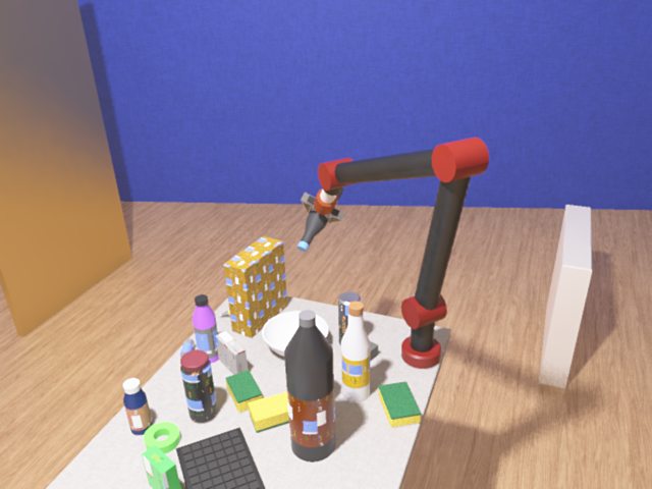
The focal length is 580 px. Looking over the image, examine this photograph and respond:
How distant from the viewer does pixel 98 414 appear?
7.509ft

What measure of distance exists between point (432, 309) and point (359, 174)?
13.55 inches

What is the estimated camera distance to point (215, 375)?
4.342 feet

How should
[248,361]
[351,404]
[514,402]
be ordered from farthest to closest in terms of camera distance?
1. [514,402]
2. [248,361]
3. [351,404]

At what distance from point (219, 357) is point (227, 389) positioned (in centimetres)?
10.8

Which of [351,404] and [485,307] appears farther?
[485,307]

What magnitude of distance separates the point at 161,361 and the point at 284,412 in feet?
5.080

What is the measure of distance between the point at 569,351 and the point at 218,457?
5.388 ft

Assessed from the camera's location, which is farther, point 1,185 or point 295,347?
point 1,185

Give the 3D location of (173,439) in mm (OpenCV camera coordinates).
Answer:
(-299, 383, 1133)

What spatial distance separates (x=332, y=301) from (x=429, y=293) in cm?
173.6

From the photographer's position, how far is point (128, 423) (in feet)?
3.827

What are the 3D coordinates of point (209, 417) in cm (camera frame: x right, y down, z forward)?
(-24.0, 35.6, 119.0)

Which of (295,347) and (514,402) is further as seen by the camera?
(514,402)

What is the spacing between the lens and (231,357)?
129.5 centimetres

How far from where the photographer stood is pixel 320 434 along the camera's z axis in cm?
106.9

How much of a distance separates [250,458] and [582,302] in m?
1.530

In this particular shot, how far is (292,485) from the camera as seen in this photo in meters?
1.055

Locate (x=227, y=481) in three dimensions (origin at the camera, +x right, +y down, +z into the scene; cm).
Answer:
(-17.9, 43.0, 104.8)

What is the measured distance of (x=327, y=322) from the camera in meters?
1.492

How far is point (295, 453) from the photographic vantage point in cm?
110.9

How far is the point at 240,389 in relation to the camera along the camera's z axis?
1233 mm

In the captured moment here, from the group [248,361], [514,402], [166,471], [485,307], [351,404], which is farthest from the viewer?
[485,307]
